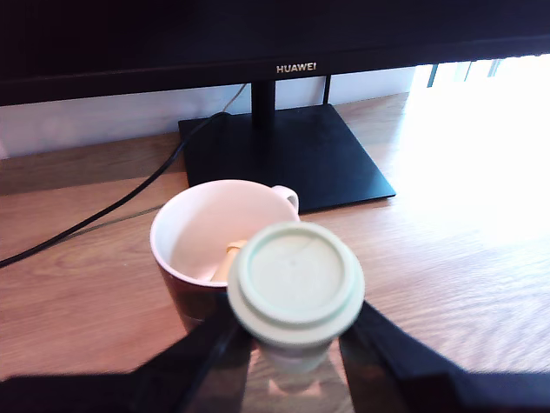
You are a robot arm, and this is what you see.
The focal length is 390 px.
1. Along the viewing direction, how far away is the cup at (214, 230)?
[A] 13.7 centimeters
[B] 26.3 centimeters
B
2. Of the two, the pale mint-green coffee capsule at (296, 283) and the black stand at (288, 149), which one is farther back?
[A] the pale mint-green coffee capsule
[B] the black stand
B
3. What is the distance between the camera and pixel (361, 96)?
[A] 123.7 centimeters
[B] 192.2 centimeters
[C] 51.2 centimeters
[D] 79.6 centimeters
C
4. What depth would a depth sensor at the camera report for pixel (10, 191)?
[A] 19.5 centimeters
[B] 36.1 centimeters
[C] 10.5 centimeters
B
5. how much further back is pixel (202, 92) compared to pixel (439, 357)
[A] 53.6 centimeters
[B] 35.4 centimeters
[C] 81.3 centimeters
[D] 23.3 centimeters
B
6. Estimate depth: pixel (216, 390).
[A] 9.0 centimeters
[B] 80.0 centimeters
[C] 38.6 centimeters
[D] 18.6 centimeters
A
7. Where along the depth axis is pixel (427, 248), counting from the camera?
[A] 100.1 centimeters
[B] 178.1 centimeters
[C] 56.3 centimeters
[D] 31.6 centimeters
D
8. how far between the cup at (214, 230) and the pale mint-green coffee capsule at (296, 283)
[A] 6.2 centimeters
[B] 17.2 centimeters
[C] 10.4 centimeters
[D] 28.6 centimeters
B
